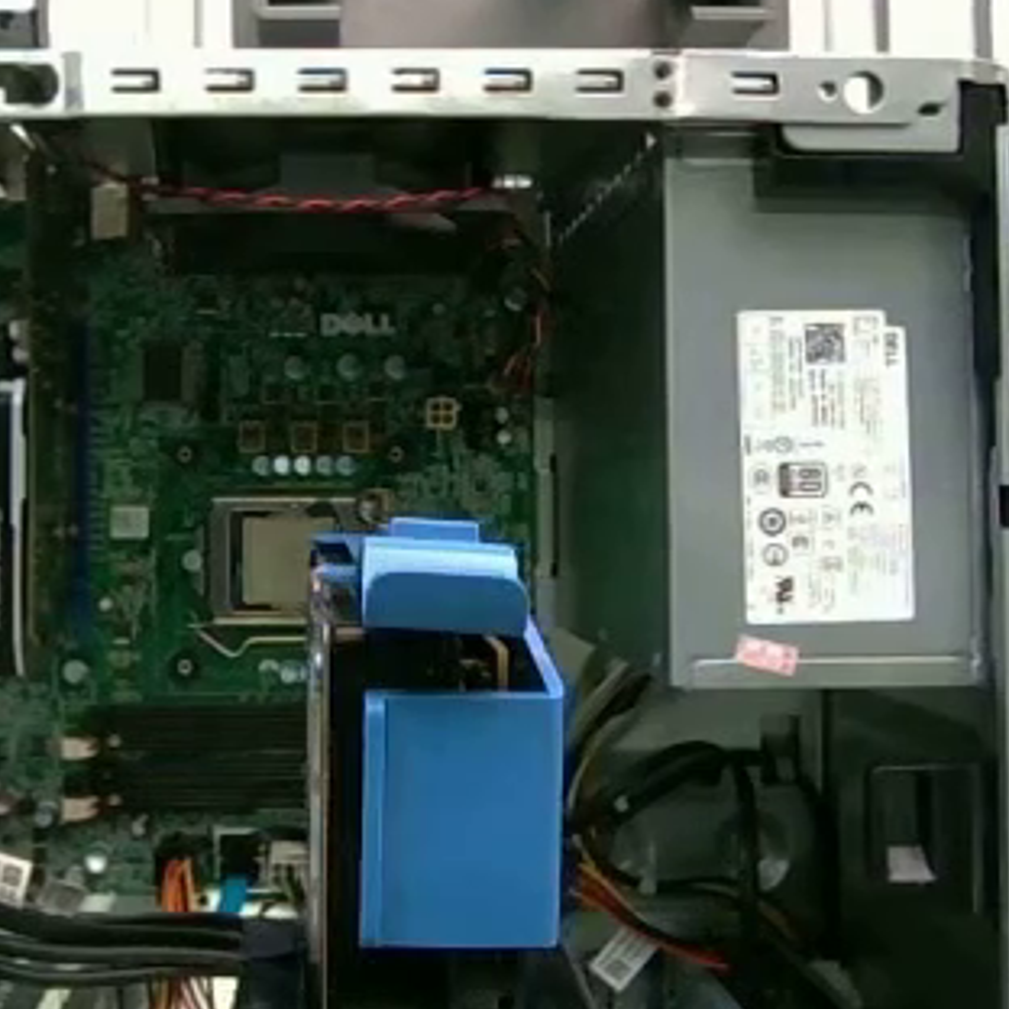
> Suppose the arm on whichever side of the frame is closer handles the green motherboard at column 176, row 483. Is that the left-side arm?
yes
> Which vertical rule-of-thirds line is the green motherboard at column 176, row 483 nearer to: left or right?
left
